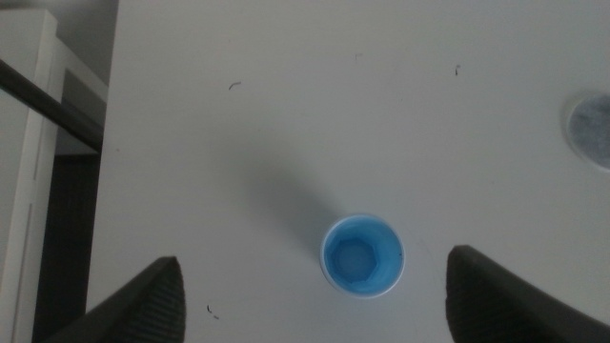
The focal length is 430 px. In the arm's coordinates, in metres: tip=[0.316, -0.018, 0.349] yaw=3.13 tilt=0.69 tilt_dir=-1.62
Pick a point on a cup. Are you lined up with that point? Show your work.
Cup: at (362, 256)
Where the gripper would land if lowered vertically: (304, 307)
Error right in the image ≈ 0.057 m
Error up in the image ≈ 0.046 m
Image right, in the arm's axes = (cos(yaw), sin(yaw)) = (cos(3.13), sin(3.13)) = (-1.000, 0.012)
Image up, in the arm's axes = (-sin(yaw), cos(yaw)) = (-0.012, -1.000)
Move = error right · image right + error up · image up = 0.057 · (-1.000, 0.012) + 0.046 · (-0.012, -1.000) = (-0.058, -0.045) m
Goal = tip + move = (0.316, -0.018) + (-0.058, -0.045) = (0.258, -0.063) m
Distance to move = √((-0.058)² + (-0.045)²) = 0.073 m
Lined up (within 0.02 m)? 0.073 ≥ 0.02, so no
